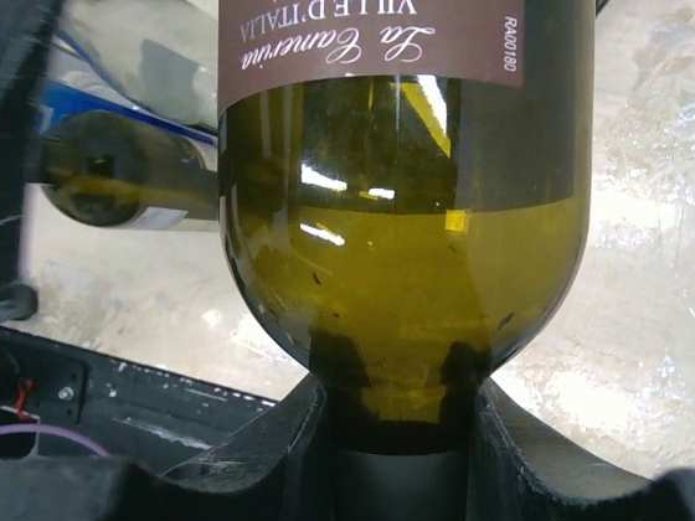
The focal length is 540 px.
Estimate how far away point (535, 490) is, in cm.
6.3
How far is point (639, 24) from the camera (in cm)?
44.3
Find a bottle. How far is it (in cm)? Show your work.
Location: (128, 179)
Edge pixels: (124, 228), (133, 120)
Size in pixels = √((133 - 124)² + (228 - 120)²) = 108 px
Actual size ≈ 6.9 cm
Distance = focal length × actual size / size in pixels = 540 × 6.9 / 108 = 34.5 cm
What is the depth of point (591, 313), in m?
0.477
